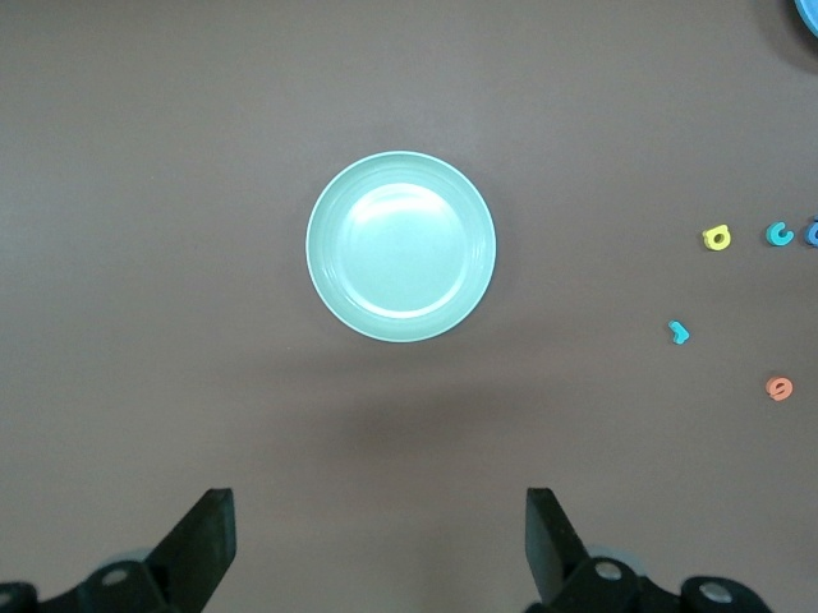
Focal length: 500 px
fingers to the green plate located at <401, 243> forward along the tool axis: 37.8 cm
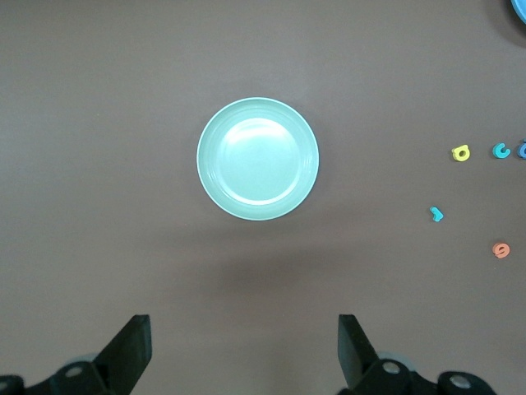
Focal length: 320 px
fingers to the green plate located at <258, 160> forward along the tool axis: 37.9 cm
